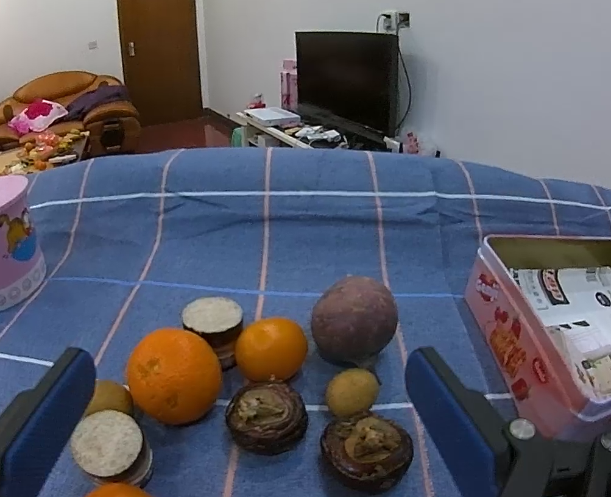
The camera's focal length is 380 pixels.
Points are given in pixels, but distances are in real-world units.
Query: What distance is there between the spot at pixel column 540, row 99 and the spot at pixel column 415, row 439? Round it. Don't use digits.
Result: Four feet
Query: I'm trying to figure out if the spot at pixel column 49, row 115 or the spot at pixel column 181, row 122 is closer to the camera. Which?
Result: The spot at pixel column 49, row 115
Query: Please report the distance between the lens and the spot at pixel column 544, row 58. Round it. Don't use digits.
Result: Three feet
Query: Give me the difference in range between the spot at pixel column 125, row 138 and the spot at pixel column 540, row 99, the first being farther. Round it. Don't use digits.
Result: Six feet
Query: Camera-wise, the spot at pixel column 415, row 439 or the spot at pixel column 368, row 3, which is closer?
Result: The spot at pixel column 415, row 439
